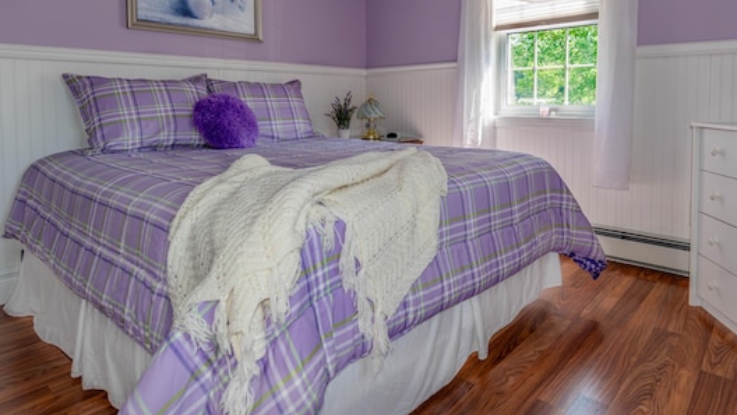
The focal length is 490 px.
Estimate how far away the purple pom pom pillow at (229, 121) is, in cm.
242.0
